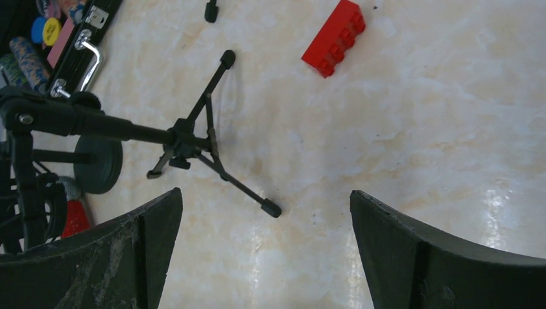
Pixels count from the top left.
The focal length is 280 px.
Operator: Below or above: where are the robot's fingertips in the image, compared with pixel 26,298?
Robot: above
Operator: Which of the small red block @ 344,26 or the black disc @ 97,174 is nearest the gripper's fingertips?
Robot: the small red block
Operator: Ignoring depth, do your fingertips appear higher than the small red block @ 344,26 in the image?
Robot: no
